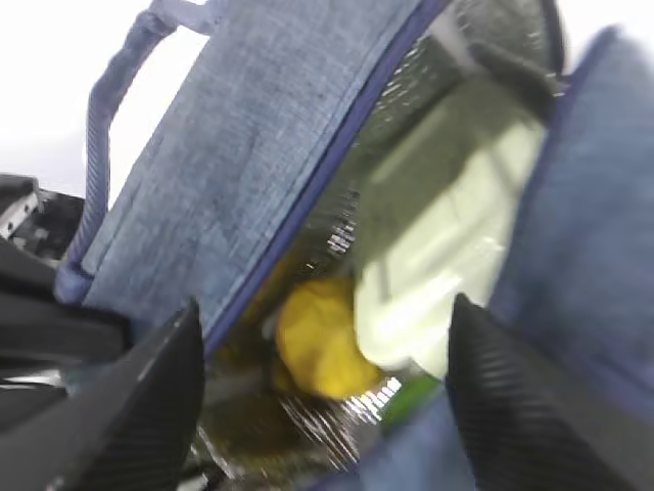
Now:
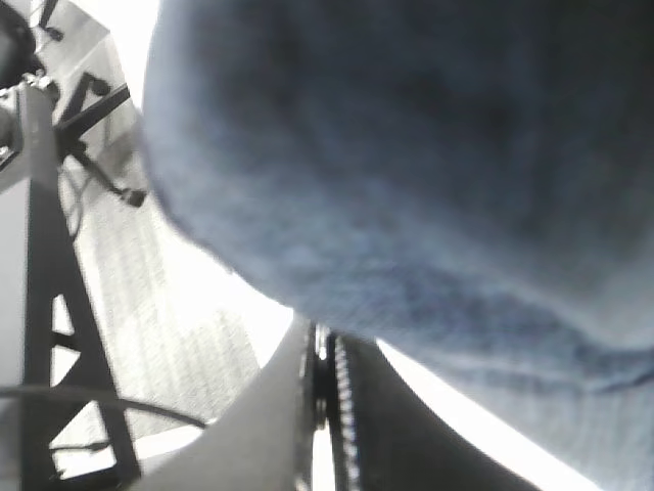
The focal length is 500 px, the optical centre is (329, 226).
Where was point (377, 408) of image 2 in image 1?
on the gripper
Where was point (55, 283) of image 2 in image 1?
out of view
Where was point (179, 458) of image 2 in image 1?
on the gripper
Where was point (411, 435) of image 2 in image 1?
on the gripper
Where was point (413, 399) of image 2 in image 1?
on the gripper
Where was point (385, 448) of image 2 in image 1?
on the gripper
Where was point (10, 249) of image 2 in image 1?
out of view
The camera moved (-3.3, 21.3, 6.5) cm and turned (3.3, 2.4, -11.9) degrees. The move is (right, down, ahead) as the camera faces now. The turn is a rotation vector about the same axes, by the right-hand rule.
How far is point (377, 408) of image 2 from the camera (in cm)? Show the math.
Same point in image 1: it moves with the camera, so can't triangulate
Estimated depth ~ 7.5 cm
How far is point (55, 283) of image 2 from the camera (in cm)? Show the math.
Same point in image 1: out of view, so can't triangulate
Estimated depth ~ 35.4 cm
